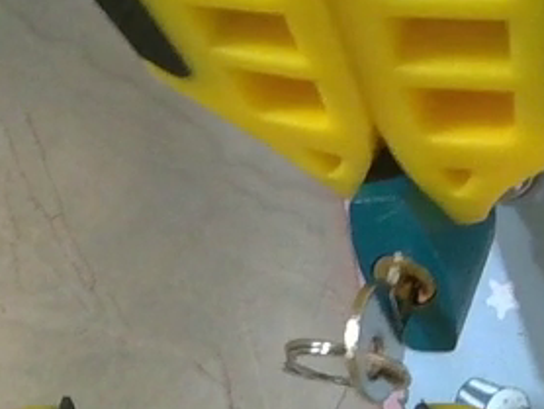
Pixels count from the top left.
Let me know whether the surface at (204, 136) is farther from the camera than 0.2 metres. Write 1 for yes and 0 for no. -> 0
